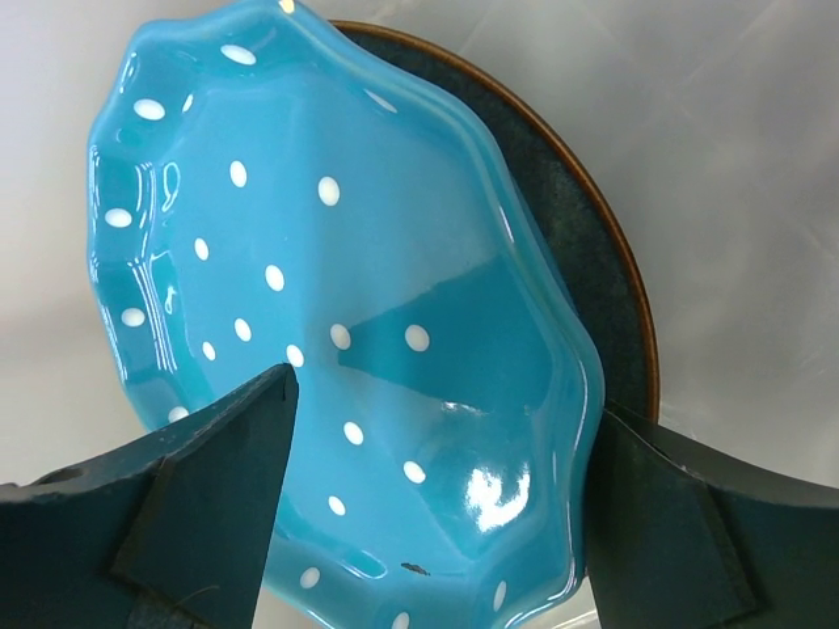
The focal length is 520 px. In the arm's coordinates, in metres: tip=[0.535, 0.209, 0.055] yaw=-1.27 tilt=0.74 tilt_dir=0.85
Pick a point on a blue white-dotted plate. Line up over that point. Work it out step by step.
Blue white-dotted plate: at (307, 209)
Spot straight below the gripper: (418, 386)
Error right in the picture ≈ -0.034 m
Error up in the picture ≈ 0.050 m
Picture right, in the arm's axes = (cos(yaw), sin(yaw)) = (cos(-1.27), sin(-1.27)) = (0.296, -0.955)
Picture up, in the arm's axes = (-sin(yaw), cos(yaw)) = (0.955, 0.296)
Move = error right · picture right + error up · picture up = -0.034 · (0.296, -0.955) + 0.050 · (0.955, 0.296) = (0.038, 0.047) m
Goal = tip + move = (0.535, 0.209) + (0.038, 0.047) = (0.573, 0.256) m
Length of the move = √(0.038² + 0.047²) = 0.060 m
Lined up already (within 0.02 m)? 0.060 ≥ 0.02, so no
